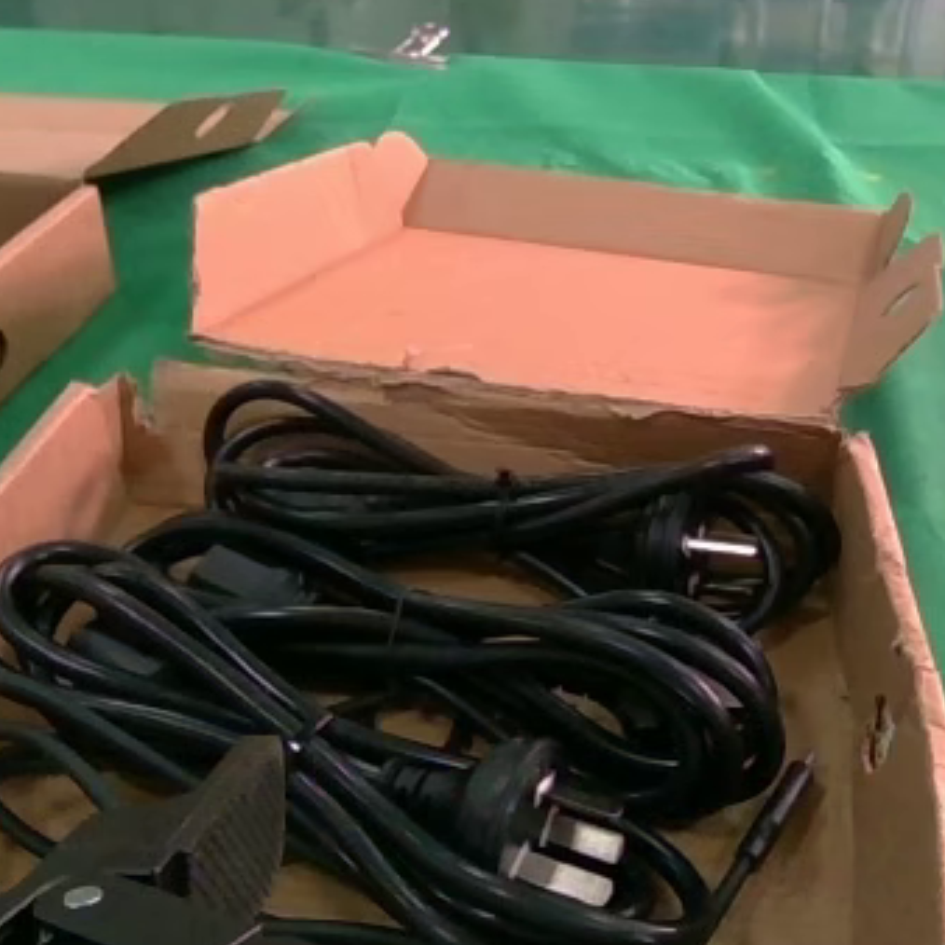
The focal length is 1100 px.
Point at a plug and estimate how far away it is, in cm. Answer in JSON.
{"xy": [507, 812], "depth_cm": 23.2}
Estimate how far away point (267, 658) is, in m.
0.29
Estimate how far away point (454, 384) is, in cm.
35.2
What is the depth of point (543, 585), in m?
0.33
